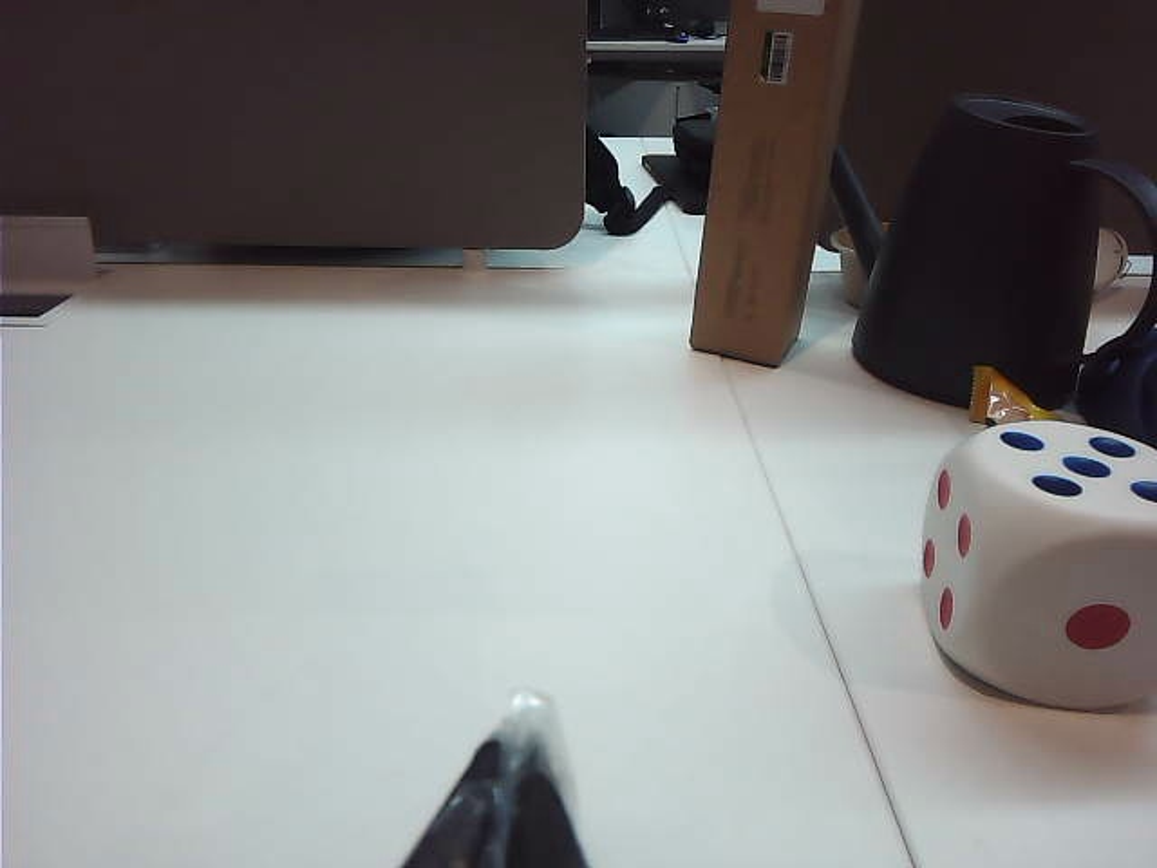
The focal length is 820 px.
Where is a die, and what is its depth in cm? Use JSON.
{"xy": [1047, 563], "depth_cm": 27.5}
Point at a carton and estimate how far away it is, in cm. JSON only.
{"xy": [776, 172], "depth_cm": 51.8}
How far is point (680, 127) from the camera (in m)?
1.000
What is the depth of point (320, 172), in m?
0.696
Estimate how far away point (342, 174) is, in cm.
69.6
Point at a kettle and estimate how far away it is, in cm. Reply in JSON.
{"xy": [986, 245], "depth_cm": 48.8}
